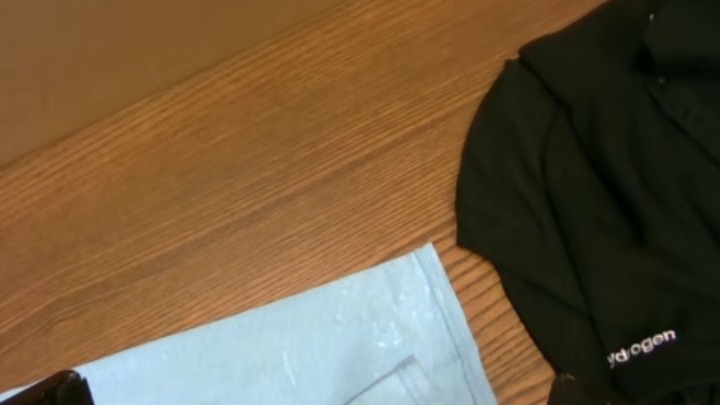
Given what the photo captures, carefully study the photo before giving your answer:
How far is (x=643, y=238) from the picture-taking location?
348mm

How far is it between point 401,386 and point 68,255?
28.6 cm

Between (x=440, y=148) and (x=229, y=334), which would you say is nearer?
(x=229, y=334)

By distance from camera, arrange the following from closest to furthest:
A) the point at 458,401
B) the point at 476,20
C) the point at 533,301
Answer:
the point at 458,401, the point at 533,301, the point at 476,20

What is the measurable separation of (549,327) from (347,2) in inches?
14.19

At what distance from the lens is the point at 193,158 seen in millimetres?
423

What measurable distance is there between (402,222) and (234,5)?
24.5 centimetres

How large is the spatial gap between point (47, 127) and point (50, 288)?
15.1 cm

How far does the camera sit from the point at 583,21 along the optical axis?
0.465 metres

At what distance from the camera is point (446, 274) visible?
0.367m

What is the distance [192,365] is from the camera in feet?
1.116

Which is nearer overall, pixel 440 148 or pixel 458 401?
pixel 458 401

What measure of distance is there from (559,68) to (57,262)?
0.452 meters

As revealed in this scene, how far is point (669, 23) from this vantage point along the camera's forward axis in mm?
403

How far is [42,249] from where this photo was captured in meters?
0.386

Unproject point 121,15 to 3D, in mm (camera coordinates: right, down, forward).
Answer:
(-193, -151, 382)

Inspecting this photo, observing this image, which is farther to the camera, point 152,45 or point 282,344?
point 152,45

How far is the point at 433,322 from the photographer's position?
1.151 feet

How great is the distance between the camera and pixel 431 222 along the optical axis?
0.388 m

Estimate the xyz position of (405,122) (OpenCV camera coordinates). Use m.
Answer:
(0.039, -0.069, 0.433)

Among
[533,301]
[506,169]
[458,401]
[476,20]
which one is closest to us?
[458,401]

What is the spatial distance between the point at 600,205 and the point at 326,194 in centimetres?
20.6

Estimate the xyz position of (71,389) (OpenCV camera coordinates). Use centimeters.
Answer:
(-5.3, 3.4, 8.3)
